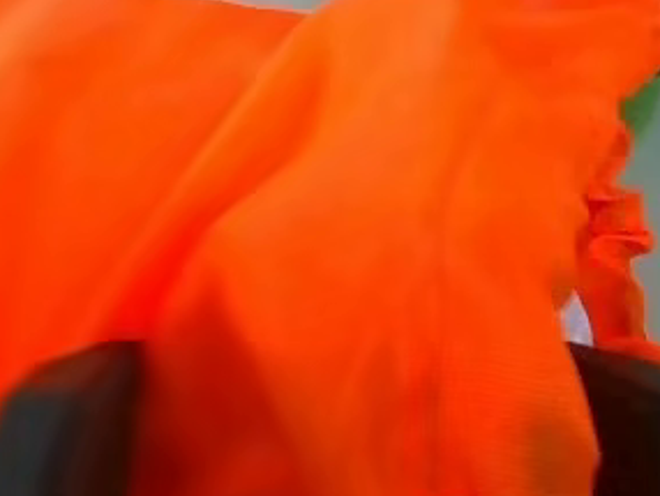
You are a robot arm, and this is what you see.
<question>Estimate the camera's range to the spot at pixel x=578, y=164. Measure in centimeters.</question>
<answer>Roughly 10.4 centimeters</answer>
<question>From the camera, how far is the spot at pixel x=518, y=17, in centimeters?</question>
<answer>Roughly 11.6 centimeters</answer>
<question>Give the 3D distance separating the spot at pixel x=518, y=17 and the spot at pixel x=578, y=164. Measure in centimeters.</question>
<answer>Roughly 2.3 centimeters</answer>
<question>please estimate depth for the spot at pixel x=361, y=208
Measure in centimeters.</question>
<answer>Roughly 9.0 centimeters</answer>
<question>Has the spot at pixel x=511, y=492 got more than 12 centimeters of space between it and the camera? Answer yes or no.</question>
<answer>No</answer>
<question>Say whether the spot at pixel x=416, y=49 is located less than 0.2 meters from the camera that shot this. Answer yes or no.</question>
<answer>Yes</answer>
